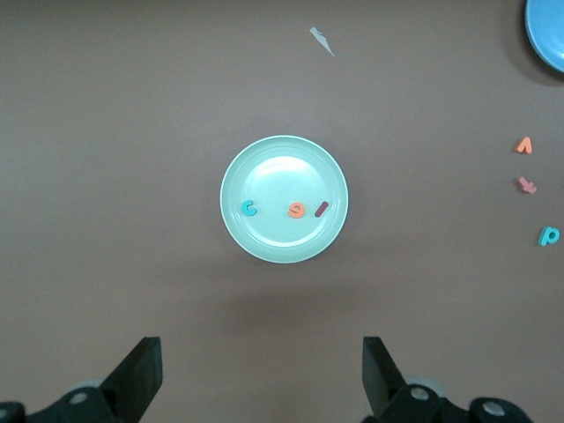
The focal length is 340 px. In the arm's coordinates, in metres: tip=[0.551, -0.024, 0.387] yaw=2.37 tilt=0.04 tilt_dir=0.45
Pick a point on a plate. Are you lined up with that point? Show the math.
Plate: at (278, 184)
Going straight down, the gripper lands at: (282, 223)
Error right in the image: about -0.004 m
Error up in the image: about 0.062 m
Image right, in the arm's axes = (cos(yaw), sin(yaw)) = (cos(2.37), sin(2.37)) = (-0.717, 0.697)
Image up, in the arm's axes = (-sin(yaw), cos(yaw)) = (-0.697, -0.717)
Move = error right * image right + error up * image up = -0.004 * (-0.717, 0.697) + 0.062 * (-0.697, -0.717) = (-0.040, -0.047) m
Target = tip + move = (0.551, -0.024) + (-0.040, -0.047) = (0.511, -0.071) m
Length of the move = sqrt((-0.040)^2 + (-0.047)^2) = 0.062 m
Lined up (within 0.02 m)? 0.062 >= 0.02, so no
